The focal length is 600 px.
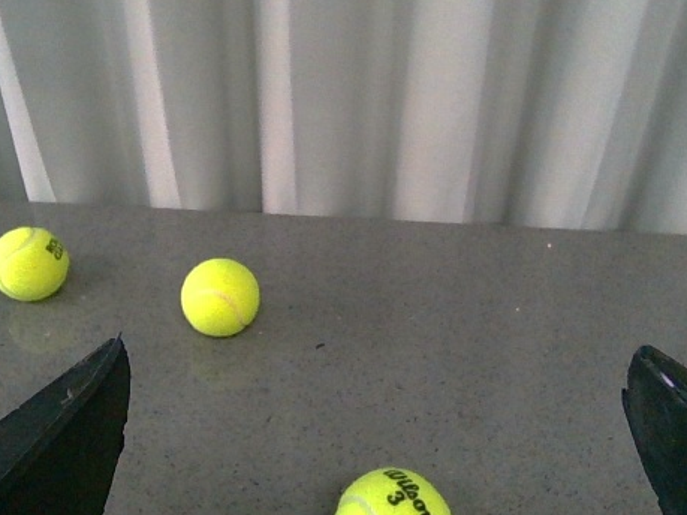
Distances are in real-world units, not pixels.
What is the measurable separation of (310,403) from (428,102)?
350 mm

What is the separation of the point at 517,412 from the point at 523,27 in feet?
1.279

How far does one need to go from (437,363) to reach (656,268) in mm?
304

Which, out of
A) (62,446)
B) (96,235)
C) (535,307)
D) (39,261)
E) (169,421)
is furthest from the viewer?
(96,235)

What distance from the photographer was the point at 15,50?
1.965 feet

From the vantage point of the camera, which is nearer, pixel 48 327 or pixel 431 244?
pixel 48 327

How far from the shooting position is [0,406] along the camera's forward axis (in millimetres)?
451

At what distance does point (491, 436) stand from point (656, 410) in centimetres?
37.6

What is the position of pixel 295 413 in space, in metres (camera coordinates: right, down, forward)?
(-0.037, 0.119, 0.459)

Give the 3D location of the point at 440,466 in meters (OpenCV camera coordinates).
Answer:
(0.068, 0.145, 0.426)

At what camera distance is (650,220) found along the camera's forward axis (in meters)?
0.736

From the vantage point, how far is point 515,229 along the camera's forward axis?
708mm

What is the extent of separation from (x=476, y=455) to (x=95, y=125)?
1.818ft

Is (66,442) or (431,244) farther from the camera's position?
(431,244)

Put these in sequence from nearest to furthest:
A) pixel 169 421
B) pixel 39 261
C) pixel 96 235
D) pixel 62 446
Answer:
pixel 62 446 < pixel 169 421 < pixel 39 261 < pixel 96 235

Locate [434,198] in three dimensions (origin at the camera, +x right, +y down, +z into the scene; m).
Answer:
(0.107, -0.070, 0.707)

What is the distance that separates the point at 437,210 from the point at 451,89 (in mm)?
149

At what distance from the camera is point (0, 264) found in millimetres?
519

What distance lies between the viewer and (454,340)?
1.761 ft

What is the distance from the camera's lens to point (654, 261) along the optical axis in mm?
665

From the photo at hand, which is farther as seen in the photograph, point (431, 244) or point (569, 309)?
point (431, 244)

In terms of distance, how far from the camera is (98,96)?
0.674m

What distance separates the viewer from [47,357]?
0.496 metres
